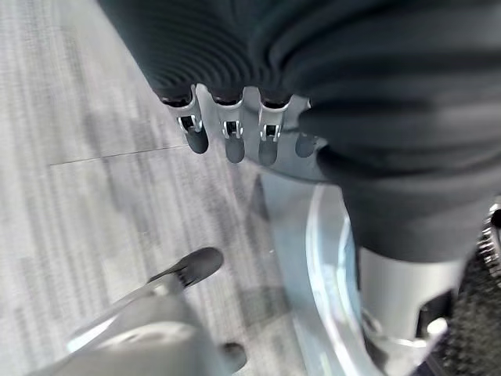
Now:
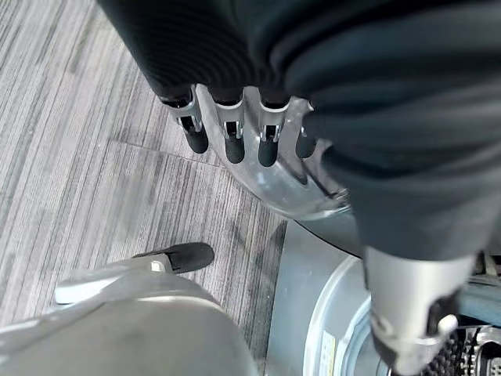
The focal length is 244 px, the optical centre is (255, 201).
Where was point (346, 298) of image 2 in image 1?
[330, 228]
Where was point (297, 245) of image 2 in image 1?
[278, 194]
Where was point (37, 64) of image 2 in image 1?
out of view
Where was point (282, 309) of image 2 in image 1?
[286, 256]
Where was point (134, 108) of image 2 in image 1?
[56, 124]
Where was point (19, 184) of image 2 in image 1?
out of view
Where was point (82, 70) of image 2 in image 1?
out of view
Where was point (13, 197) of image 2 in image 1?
out of view
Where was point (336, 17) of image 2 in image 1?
on the gripper
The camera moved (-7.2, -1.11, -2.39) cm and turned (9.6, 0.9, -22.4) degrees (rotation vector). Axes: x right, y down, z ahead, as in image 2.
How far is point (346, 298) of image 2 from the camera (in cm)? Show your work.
Match in image 1: (330, 228)
Lens distortion: small
Without the rotation = (330, 228) rotated by (-9.6, -0.9, 22.4) degrees = (304, 297)
Parallax in x = 304 − 346 = -42 px
Pixels from centre = 304 − 255 = 49 px
Depth = (focal length × move right − pixels from centre × move ahead) ÷ parallax = (244 × (-7.2) − 49 × (-2.39)) ÷ (-42) = (-1756.8 − (-117.11)) ÷ (-42) = -1639.69 ÷ (-42) = 39.0 cm
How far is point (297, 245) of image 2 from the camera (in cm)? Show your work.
Match in image 1: (278, 194)
Lens distortion: small
Without the rotation = (278, 194) rotated by (-9.6, -0.9, 22.4) degrees = (267, 243)
Parallax in x = 267 − 297 = -30 px
Pixels from centre = 267 − 255 = 12 px
Depth = (focal length × move right − pixels from centre × move ahead) ÷ parallax = (244 × (-7.2) − 12 × (-2.39)) ÷ (-30) = (-1756.8 − (-28.68)) ÷ (-30) = -1728.12 ÷ (-30) = 57.6 cm
